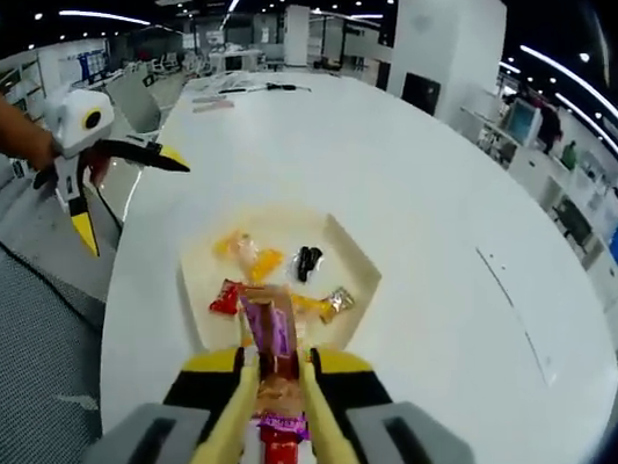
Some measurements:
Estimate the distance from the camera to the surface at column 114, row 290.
approx. 23.0 cm
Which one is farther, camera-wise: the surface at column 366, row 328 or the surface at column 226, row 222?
the surface at column 226, row 222
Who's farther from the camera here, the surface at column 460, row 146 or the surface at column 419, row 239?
the surface at column 460, row 146
